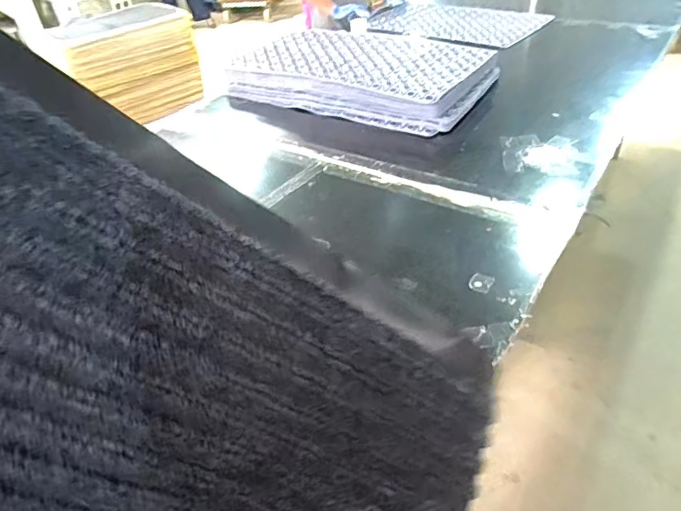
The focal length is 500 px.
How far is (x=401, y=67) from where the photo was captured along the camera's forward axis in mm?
1490

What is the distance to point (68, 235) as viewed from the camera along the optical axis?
7.58 inches

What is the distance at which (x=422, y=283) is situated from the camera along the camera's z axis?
894 mm

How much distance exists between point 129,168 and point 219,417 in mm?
117

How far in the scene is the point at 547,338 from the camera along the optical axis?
224.7cm

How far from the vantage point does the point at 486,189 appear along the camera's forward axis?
3.677 ft

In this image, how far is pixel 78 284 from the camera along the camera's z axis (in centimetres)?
19.5

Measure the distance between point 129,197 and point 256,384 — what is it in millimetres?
102

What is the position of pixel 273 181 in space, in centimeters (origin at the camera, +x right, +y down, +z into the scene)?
(-15.7, -17.2, 116.0)

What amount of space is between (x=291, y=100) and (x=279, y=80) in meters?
0.077

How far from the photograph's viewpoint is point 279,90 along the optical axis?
5.193ft

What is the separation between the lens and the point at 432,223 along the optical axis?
40.26 inches

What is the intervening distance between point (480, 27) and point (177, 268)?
2.218 meters

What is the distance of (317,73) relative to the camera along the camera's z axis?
1501 mm

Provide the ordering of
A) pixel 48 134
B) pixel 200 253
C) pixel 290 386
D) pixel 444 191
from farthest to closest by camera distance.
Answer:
pixel 444 191 → pixel 290 386 → pixel 200 253 → pixel 48 134

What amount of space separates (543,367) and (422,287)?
4.083 feet

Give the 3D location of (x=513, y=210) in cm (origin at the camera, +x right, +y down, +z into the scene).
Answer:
(36.4, -9.4, 104.7)

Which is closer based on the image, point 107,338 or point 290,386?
point 107,338

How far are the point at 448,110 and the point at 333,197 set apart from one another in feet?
1.608

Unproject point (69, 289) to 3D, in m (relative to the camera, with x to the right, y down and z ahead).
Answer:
(-0.106, 0.013, 0.194)

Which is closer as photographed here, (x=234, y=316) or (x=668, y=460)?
(x=234, y=316)

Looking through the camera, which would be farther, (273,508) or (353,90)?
(353,90)

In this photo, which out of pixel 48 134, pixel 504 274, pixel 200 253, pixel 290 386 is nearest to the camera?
pixel 48 134
